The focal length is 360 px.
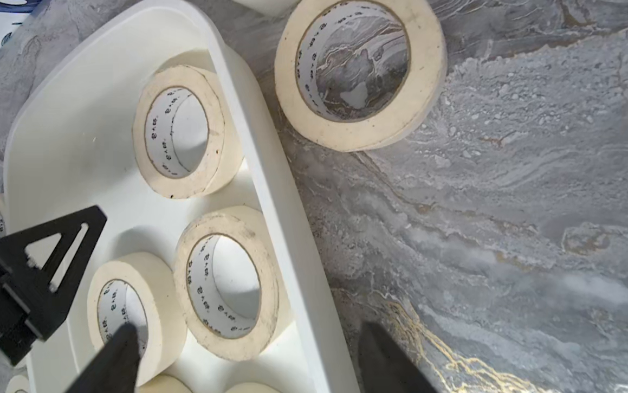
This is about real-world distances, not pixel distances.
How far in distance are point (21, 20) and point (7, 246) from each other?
48.4 cm

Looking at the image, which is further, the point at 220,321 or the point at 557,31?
the point at 220,321

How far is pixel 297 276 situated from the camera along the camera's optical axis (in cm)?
22.4

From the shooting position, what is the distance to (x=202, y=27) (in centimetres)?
23.2

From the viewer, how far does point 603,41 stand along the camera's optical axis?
232 millimetres

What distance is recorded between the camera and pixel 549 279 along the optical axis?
0.26 m

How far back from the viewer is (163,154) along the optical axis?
354 millimetres

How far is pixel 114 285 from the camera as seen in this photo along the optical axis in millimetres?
392

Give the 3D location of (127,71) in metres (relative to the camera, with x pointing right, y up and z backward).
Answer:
(-0.196, 0.121, -0.342)

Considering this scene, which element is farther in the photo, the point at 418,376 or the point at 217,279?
the point at 217,279

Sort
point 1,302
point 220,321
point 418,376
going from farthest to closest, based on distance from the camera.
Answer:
point 220,321
point 1,302
point 418,376

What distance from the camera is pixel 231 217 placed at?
30.2 cm

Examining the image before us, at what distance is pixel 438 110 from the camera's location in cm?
26.7

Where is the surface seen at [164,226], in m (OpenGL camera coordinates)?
(-0.164, -0.030, -0.381)

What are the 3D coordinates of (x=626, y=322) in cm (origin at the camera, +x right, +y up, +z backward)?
(16.9, -6.1, -24.8)

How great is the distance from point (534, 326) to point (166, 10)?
317 mm

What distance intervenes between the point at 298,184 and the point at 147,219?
0.19 meters

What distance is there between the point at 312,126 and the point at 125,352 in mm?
205

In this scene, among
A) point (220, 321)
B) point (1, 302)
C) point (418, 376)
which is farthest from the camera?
point (220, 321)

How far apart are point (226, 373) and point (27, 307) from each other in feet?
0.62

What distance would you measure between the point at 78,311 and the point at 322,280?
12.55 inches

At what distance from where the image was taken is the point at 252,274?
342 millimetres

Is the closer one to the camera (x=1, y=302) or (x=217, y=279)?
(x=1, y=302)
